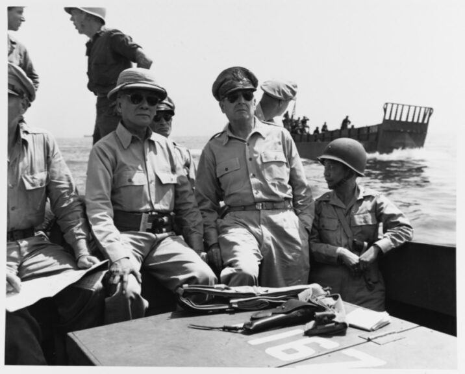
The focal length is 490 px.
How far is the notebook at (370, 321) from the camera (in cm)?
241.0
